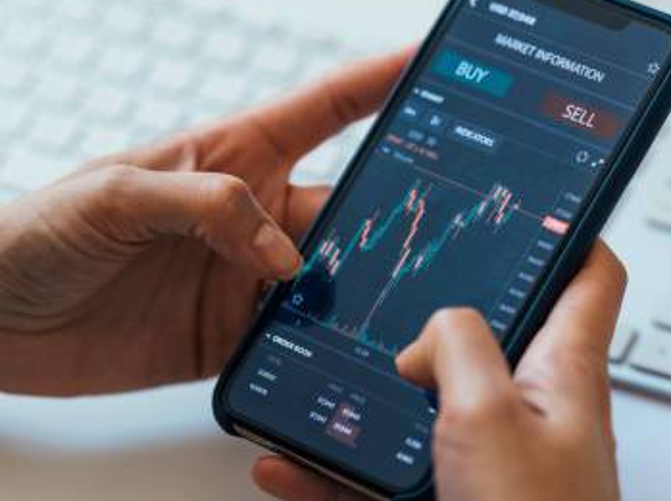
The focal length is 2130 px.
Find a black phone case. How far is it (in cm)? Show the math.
Pixel: (558, 262)
Endpoints: (293, 457), (658, 12)
Apparent size = √((658 - 293)² + (457 - 12)²) = 576 px
Physical size ≈ 15.9 cm
Depth = focal length × physical size / apparent size = 2130 × 15.9 / 576 = 58.8 cm
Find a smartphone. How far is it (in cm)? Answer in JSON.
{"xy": [456, 217], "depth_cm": 59.9}
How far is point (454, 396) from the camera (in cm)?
52.0
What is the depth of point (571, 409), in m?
0.534
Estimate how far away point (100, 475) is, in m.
0.621
